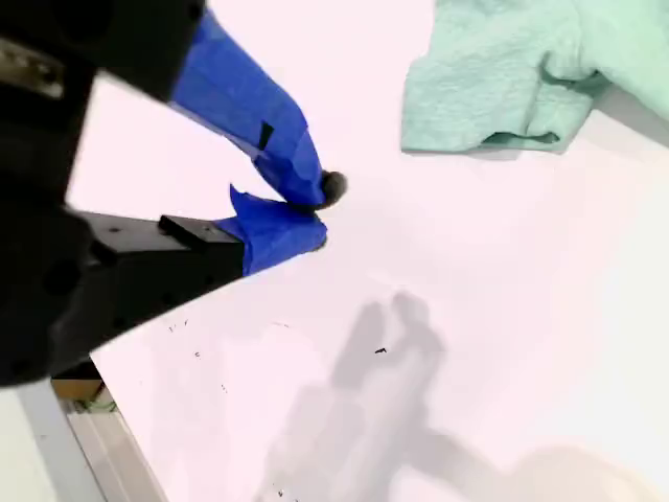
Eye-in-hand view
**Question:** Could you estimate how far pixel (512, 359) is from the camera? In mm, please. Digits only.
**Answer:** 159

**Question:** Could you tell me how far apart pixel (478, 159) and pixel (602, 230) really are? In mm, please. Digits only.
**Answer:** 59

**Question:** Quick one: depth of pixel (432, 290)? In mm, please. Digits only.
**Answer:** 184

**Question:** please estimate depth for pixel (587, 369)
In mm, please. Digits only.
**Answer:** 145

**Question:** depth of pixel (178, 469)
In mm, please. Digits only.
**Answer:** 244

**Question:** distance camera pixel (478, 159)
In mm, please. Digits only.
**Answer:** 190

